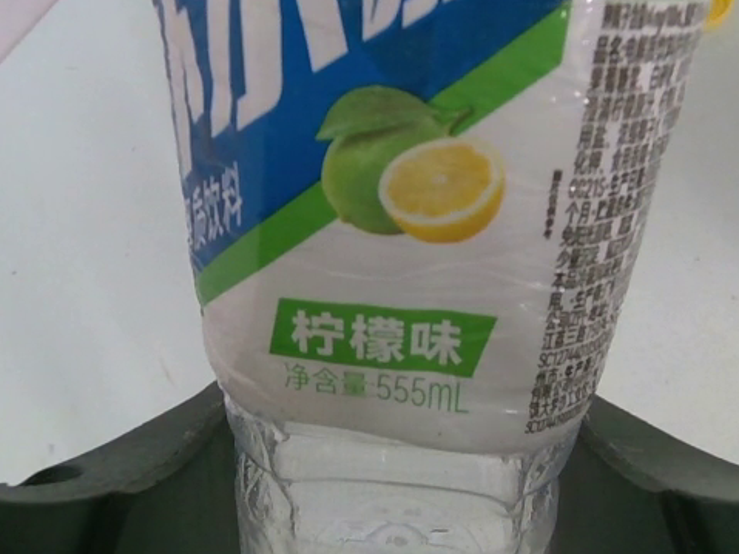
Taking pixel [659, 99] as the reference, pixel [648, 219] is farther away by 281 mm.
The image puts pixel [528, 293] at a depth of 70 mm.
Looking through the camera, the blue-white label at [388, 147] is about 64 mm away.
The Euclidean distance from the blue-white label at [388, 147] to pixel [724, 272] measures 324 mm.
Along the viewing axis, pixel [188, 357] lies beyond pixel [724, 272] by 154 mm.
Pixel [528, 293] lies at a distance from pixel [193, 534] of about 56 mm.
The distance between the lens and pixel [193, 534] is 83 mm.
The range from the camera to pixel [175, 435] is 92 mm.
